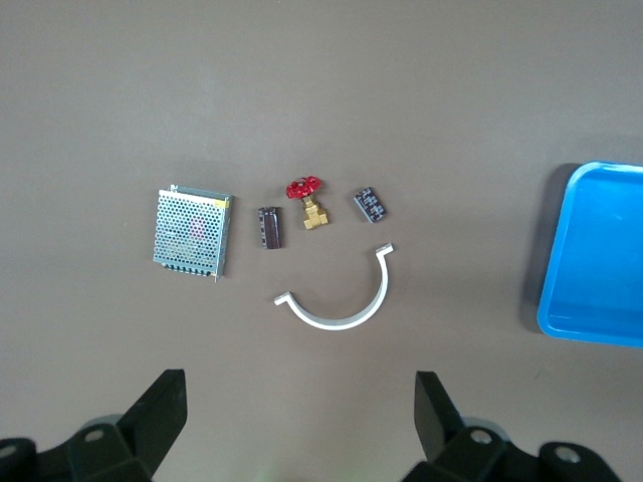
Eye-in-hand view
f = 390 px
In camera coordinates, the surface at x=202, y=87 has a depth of 569 mm.
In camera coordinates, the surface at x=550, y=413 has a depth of 644 mm.
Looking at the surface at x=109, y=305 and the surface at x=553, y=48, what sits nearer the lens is the surface at x=553, y=48.
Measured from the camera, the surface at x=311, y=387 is 654 mm away.
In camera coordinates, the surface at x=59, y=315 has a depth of 650 mm.
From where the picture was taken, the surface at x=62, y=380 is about 673 mm away.
